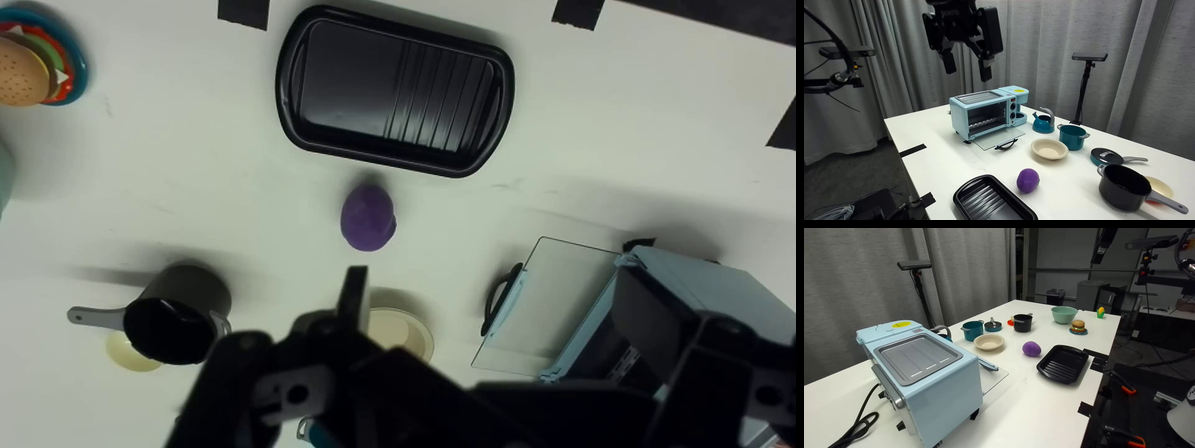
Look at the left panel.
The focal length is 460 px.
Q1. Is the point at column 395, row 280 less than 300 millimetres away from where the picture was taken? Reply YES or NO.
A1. NO.

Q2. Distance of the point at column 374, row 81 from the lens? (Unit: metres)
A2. ~0.500 metres.

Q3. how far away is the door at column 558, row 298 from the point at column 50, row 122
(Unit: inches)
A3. ~27.5 inches.

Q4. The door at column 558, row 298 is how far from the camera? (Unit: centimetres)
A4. ~69.6 centimetres.

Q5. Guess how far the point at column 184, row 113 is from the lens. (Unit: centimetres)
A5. ~51.6 centimetres.

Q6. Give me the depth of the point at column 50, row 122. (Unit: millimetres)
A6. ~513 millimetres.

